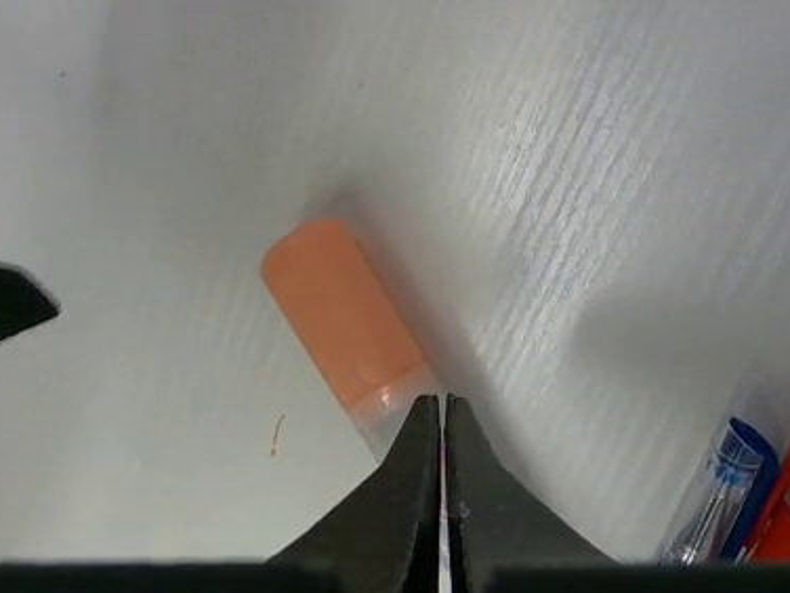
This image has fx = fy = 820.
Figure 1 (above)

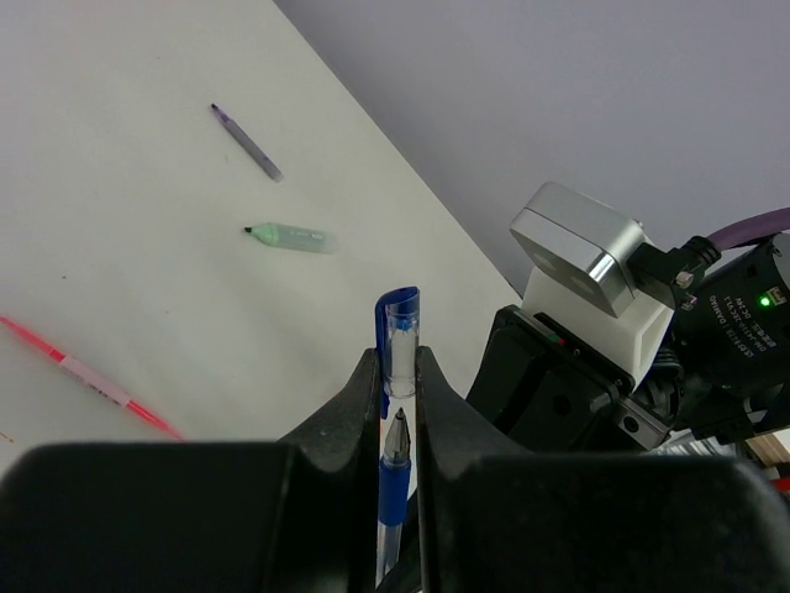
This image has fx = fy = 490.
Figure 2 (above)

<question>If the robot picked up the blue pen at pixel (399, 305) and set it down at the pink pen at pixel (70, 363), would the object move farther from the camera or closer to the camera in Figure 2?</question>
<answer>Farther</answer>
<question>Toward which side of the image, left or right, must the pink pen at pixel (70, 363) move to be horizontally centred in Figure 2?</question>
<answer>Right</answer>
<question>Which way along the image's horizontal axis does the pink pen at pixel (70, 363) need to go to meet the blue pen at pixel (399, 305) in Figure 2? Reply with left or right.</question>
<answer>Right</answer>
